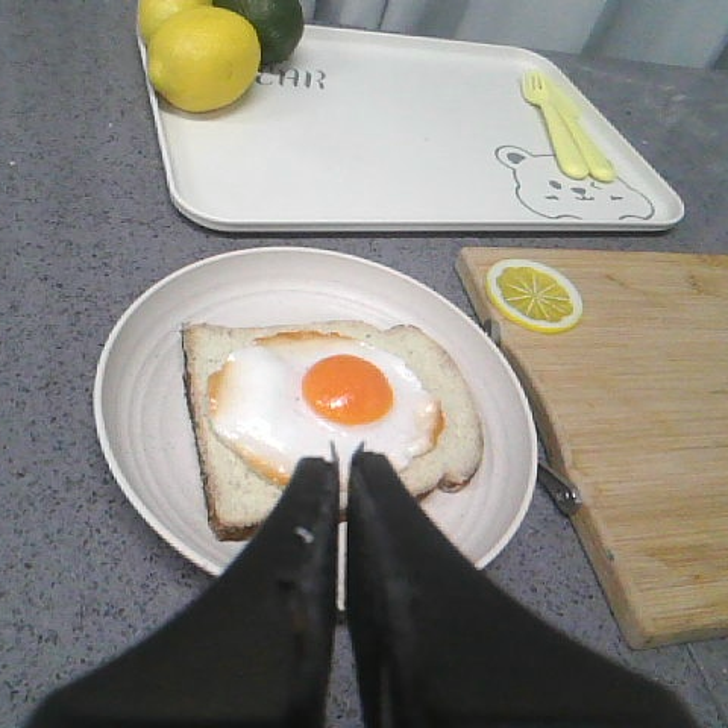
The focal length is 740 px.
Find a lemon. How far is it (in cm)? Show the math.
Location: (530, 291)
Edge pixels: (486, 273), (580, 316)
Apparent span = sqrt((580 - 486)^2 + (316 - 273)^2) = 103 px
True span ≈ 6.1 cm
Depth = focal length * true span / apparent span = 740 * 6.1 / 103 = 43.8 cm
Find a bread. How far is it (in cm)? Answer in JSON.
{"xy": [240, 496], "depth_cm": 30.0}
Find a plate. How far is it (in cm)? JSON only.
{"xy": [257, 287], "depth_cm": 39.6}
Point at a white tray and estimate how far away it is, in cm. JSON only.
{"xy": [381, 132], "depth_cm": 57.1}
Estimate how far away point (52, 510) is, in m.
0.296
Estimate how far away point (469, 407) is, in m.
0.360
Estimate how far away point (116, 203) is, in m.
0.437
